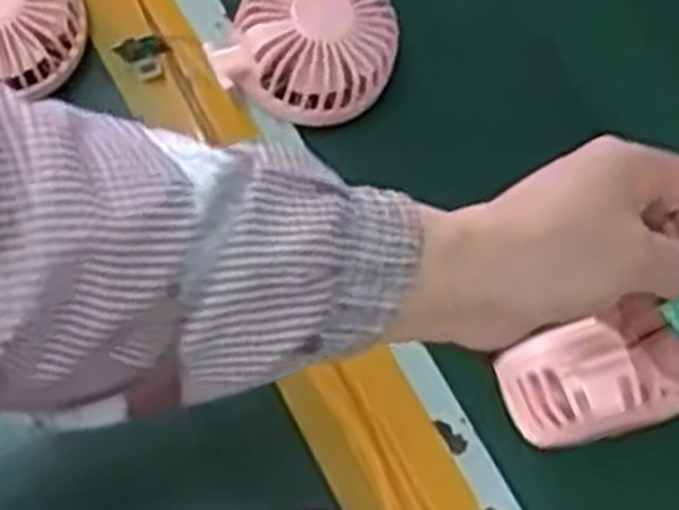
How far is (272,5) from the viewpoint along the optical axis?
0.626m

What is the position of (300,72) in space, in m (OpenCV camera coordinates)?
(-0.021, -0.097, 0.609)

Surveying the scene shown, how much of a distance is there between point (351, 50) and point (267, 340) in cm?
29.3

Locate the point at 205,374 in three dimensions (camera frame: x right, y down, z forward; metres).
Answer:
(-0.041, 0.036, 0.345)

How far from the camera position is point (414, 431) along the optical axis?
571mm

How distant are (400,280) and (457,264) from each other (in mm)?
20

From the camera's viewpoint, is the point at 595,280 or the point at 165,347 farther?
the point at 595,280

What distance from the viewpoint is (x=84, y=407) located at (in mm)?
357

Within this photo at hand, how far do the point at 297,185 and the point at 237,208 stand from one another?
0.073 feet

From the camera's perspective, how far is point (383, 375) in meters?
0.569

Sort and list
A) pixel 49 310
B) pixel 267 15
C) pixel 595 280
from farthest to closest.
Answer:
pixel 267 15 → pixel 595 280 → pixel 49 310

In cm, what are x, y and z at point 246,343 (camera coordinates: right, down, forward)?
(-2.9, 2.7, 34.8)

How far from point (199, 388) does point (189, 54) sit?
32.9 centimetres

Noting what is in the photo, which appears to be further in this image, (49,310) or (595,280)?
(595,280)

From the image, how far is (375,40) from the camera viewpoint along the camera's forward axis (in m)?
0.617

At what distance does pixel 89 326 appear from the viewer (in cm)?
32.6

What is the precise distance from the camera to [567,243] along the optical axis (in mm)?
396

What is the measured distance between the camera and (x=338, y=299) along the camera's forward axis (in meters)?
0.366

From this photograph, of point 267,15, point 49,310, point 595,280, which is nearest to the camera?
point 49,310

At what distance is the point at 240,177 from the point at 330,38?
0.890 ft

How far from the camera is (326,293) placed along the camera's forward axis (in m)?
0.358

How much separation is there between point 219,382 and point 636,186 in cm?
17.1

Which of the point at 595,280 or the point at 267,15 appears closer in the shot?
the point at 595,280
